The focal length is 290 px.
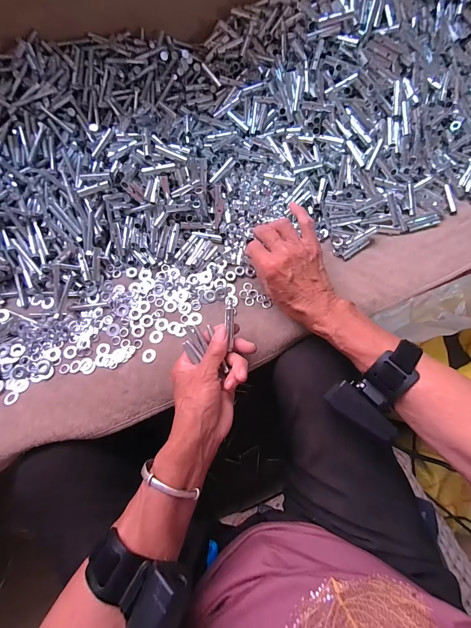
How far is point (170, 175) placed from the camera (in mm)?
380

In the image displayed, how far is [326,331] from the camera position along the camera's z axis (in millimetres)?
310

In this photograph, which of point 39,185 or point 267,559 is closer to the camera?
point 267,559

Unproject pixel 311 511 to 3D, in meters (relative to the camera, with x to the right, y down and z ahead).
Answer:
(0.092, 0.238, 0.357)

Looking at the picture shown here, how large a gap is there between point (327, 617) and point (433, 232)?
1.412 ft

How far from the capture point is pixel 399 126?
39.0cm

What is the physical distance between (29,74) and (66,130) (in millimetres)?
93

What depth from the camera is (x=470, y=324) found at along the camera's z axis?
0.40 metres

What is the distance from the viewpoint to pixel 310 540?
0.33 meters

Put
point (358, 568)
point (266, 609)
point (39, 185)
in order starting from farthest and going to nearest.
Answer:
point (39, 185) > point (358, 568) > point (266, 609)

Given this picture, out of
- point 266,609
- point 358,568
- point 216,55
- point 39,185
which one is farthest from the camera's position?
point 216,55

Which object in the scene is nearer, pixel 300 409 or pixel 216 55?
pixel 300 409

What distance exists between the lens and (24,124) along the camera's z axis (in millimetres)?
389

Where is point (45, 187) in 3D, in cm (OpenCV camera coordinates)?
(-24.7, -16.6, 38.0)

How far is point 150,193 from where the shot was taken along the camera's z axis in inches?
14.69

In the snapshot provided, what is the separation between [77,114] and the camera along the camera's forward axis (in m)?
0.40

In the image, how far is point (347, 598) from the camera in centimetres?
24.0

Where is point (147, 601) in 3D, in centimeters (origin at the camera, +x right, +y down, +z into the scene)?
(-6.4, 20.9, 22.1)

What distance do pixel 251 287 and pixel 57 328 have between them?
0.25 m

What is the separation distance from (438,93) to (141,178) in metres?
0.43

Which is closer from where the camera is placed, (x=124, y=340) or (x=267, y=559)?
(x=267, y=559)

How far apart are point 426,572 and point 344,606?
14.7 centimetres

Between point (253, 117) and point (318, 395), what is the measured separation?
0.39 m
